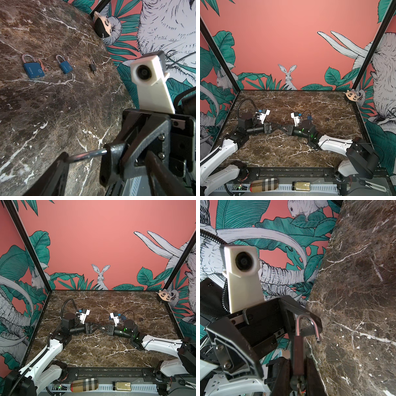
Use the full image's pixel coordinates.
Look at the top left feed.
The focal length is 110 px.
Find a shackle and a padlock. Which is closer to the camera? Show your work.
Shackle: pixel (88, 155), depth ~ 8.9 cm
Padlock: pixel (66, 67), depth ~ 36.8 cm
Comparison: 8.9 < 36.8
Closer to the camera: shackle
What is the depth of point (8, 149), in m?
0.201
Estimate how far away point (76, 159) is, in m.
0.087
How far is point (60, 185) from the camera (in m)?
0.079
